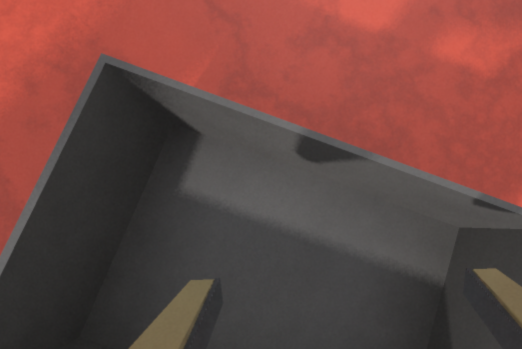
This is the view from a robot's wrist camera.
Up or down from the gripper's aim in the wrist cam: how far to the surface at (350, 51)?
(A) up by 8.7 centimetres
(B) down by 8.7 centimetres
A
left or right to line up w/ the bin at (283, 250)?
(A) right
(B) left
B
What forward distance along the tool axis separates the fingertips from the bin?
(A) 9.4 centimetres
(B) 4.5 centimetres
A
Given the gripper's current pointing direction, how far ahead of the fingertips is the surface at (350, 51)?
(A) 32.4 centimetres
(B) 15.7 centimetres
B
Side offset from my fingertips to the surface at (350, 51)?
right by 2.0 centimetres
